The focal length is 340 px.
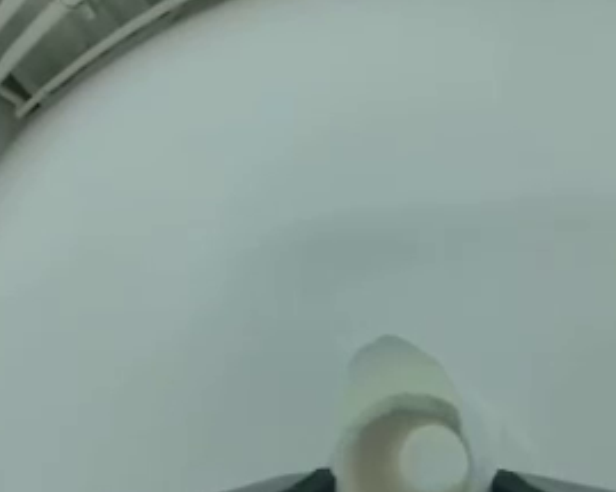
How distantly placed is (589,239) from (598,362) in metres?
0.100

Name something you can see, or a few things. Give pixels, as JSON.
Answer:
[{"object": "toilet paper roll", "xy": [404, 474]}]

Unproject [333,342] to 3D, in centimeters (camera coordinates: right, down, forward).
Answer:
(1.7, 7.2, 25.6)

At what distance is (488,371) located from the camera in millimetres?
191

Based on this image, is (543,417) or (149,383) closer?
(543,417)

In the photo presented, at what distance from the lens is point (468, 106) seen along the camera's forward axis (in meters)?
0.345

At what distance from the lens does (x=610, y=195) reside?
217 millimetres

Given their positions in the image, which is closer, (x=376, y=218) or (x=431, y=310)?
(x=431, y=310)

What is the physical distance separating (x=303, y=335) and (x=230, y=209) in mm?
195

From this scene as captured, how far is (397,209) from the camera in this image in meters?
0.302

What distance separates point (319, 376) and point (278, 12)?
889mm

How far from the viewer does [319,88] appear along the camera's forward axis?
489 millimetres

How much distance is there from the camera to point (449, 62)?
1.341 ft

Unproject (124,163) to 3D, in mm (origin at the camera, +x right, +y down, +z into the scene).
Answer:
(-342, -157, 650)

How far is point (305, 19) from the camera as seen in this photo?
71.1cm

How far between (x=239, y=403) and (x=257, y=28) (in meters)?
0.834

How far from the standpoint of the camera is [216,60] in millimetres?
766

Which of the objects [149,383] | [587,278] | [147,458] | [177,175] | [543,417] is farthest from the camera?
[177,175]
